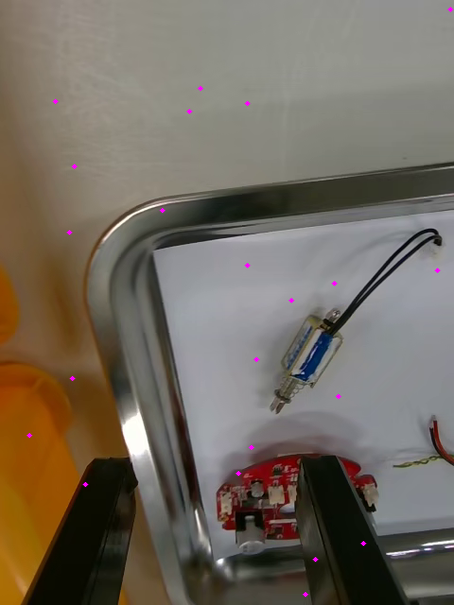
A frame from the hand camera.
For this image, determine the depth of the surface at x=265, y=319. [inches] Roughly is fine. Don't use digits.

Seven inches.

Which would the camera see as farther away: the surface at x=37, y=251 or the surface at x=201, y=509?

The surface at x=201, y=509.

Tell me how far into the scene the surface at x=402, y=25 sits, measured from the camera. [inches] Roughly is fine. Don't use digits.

Six inches.

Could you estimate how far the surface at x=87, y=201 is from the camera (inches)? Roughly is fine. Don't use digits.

Six inches.

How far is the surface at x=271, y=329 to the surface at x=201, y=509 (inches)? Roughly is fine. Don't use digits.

Five inches.

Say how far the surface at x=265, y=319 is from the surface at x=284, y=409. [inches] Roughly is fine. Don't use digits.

Two inches.

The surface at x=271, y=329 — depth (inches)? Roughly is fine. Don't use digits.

Seven inches.

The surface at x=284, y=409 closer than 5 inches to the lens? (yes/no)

No.

